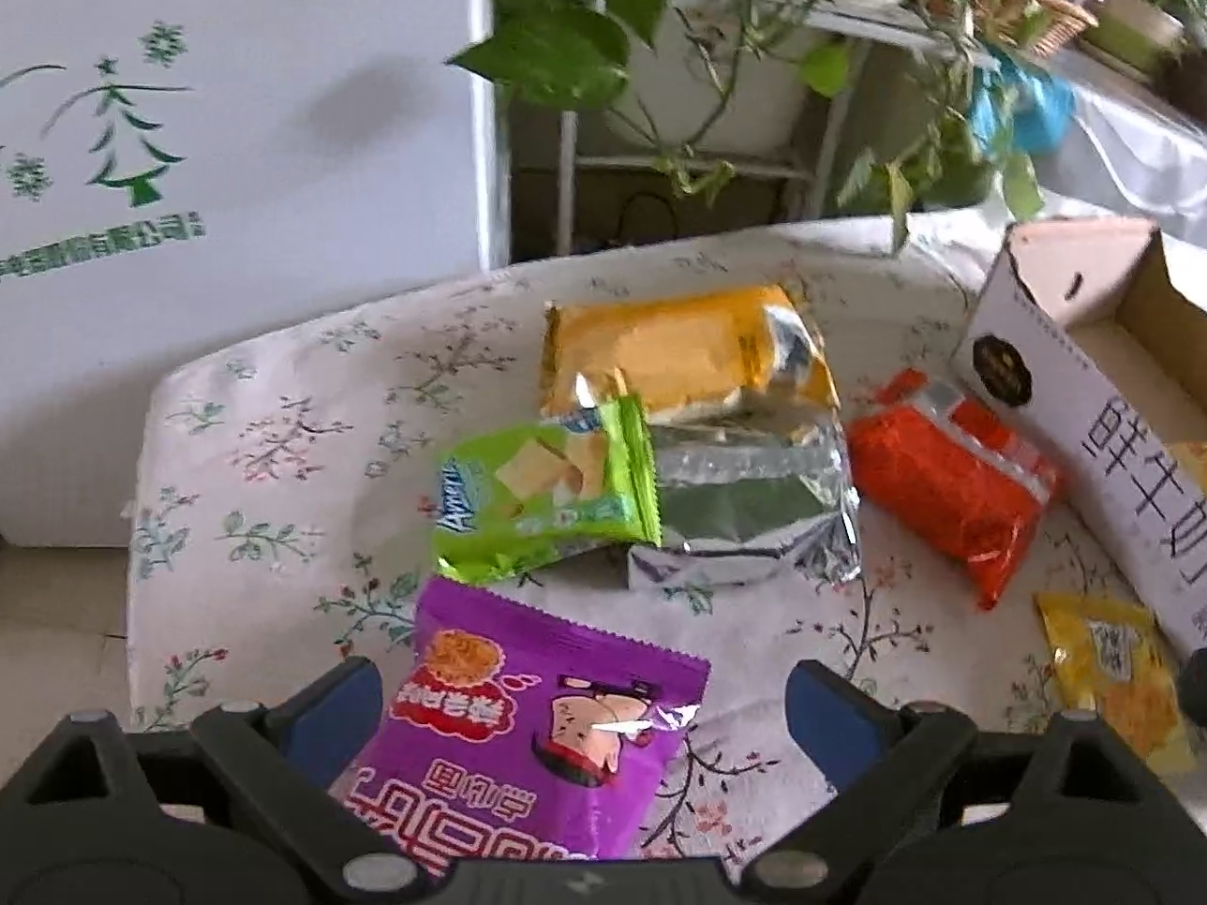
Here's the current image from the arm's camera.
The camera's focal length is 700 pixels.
depth check: the purple packet at (x=533, y=733) vs the cardboard box, which is farther
cardboard box
open gripper how much for the green packet at (x=528, y=496), in m? Digits only.
0.077
Of the silver packet at (x=757, y=496) and the yellow packet at (x=689, y=356), which lies nearer to the camera?
silver packet
